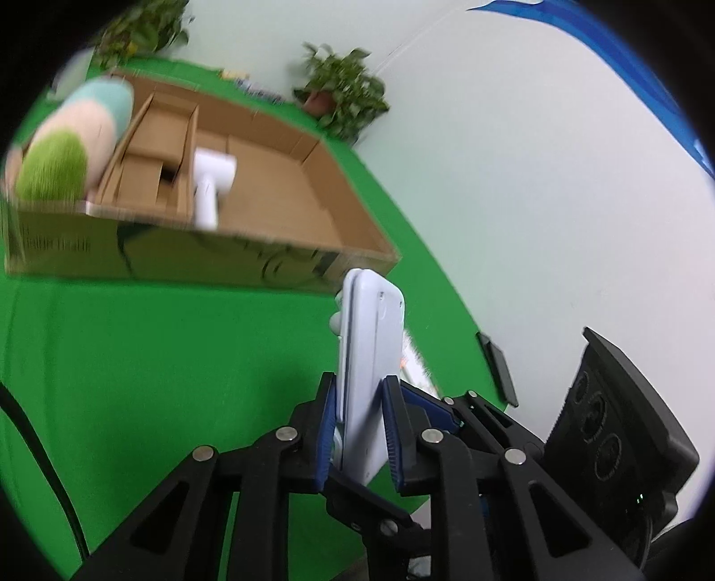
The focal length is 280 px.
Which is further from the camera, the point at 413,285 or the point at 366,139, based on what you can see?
the point at 366,139

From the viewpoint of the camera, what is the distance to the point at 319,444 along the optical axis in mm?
79

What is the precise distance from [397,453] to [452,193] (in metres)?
0.833

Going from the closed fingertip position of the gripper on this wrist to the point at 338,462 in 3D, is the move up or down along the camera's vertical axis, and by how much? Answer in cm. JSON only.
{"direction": "down", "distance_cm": 3.4}

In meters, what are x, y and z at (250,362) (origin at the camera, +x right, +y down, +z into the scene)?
(-0.091, 0.045, 0.214)

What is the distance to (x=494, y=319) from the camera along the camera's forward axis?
67.8 centimetres

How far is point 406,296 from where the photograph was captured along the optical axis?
49.4 cm

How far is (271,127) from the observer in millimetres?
411

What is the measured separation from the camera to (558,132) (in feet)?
1.647

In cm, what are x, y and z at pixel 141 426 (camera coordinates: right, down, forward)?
(-14.0, 7.6, 12.4)

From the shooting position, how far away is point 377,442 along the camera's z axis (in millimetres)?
125

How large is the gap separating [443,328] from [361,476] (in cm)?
44.8

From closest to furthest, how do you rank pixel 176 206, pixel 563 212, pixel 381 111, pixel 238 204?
1. pixel 176 206
2. pixel 238 204
3. pixel 563 212
4. pixel 381 111

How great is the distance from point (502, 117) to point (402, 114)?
1.332 ft

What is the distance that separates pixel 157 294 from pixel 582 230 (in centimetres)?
81.7

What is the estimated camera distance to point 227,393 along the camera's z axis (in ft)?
0.606

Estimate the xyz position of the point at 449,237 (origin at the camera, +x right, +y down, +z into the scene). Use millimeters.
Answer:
(268, -211, 768)

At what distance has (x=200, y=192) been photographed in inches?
8.64

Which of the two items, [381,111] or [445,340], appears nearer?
[445,340]

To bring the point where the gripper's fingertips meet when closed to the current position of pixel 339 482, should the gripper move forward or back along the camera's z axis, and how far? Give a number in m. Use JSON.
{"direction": "back", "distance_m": 0.034}

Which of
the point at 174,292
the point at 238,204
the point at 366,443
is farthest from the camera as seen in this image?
the point at 238,204

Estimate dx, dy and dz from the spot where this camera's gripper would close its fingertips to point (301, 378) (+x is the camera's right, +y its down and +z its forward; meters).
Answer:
(-0.053, 0.029, 0.111)

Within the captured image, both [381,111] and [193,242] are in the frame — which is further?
[381,111]

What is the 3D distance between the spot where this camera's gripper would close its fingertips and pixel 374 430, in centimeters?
2.5

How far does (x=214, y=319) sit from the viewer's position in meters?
0.213

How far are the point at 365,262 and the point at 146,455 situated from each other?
0.916ft

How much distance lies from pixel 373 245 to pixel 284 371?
0.731ft
